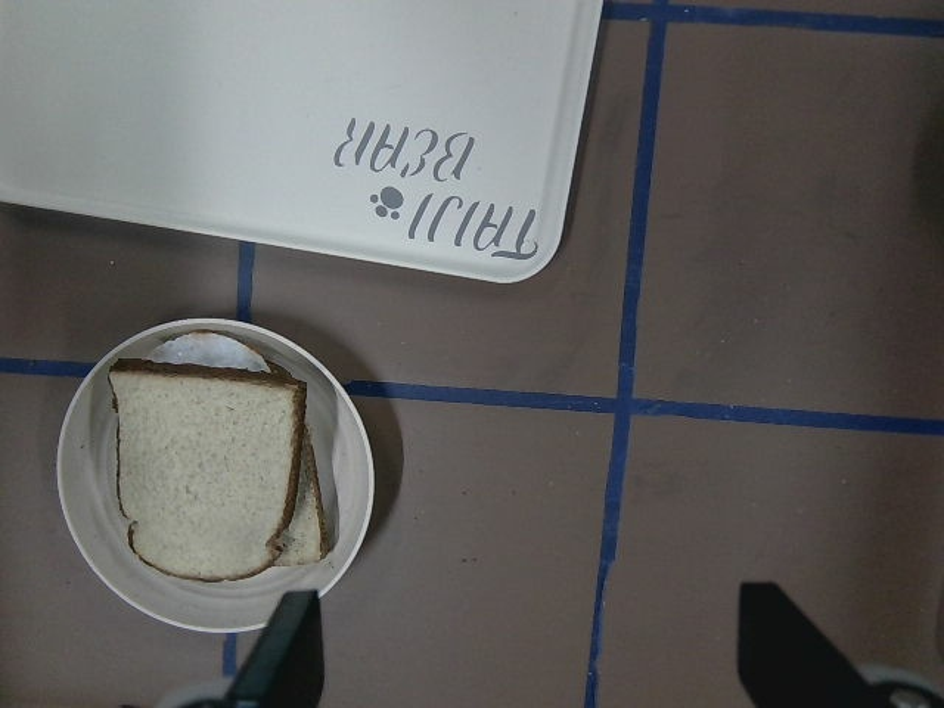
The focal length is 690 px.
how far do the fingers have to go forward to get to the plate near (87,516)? Roughly 26.9 cm
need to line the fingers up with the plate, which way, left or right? Left
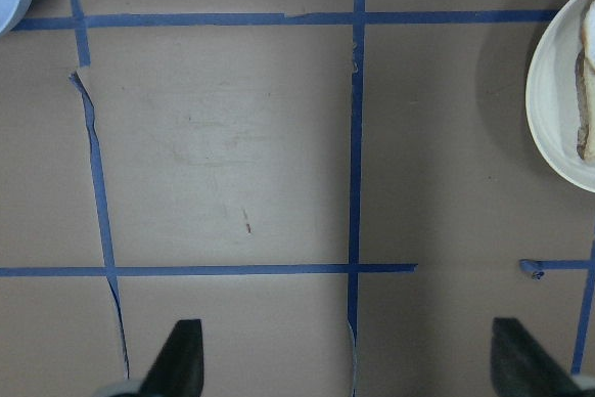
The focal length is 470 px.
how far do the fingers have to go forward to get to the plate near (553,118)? Roughly 27.1 cm
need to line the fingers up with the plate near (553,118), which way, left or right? Right
